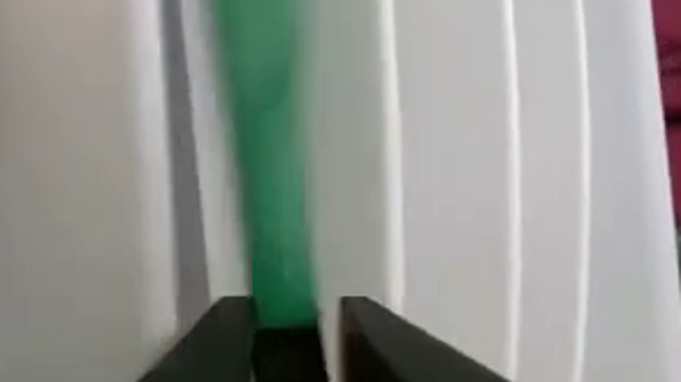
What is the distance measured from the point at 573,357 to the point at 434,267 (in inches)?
2.97

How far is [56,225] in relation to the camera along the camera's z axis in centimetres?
10.2

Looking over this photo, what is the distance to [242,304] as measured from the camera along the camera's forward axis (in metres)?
0.100

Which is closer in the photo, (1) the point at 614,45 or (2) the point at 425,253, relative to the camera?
(2) the point at 425,253

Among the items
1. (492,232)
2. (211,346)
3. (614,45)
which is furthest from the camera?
(614,45)

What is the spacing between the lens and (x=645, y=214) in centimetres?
28.2

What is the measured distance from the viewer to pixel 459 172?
0.198 meters

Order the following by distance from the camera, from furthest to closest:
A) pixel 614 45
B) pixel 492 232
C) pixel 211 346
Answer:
pixel 614 45
pixel 492 232
pixel 211 346

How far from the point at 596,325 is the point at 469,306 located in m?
0.101

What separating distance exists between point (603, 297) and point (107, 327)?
218 mm

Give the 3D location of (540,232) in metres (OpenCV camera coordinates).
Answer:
(0.060, 0.013, 0.243)

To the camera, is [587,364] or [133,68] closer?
[133,68]

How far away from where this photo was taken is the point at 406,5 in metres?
0.199

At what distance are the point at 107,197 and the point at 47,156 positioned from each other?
0.010m

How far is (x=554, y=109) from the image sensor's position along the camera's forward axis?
0.240 meters

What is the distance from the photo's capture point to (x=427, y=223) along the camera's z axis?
0.655ft

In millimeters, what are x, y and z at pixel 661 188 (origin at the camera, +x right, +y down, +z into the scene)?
(111, -1, 285)

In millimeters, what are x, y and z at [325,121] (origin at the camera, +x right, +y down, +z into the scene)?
(-3, -13, 143)

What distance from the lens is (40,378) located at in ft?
0.339

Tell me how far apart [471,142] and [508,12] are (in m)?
0.033

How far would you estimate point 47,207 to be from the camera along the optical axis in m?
0.102

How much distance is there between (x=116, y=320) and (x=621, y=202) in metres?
0.219
